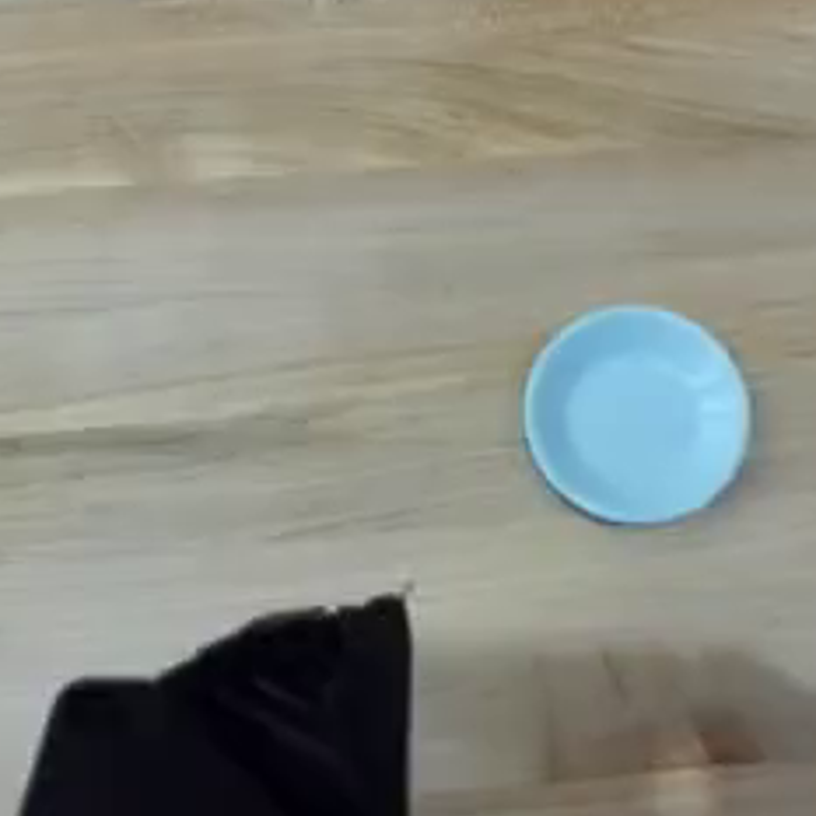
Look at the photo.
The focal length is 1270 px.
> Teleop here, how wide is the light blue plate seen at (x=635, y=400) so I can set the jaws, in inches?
My estimate is 3.1 in.
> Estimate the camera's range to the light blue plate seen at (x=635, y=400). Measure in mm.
Around 459 mm.
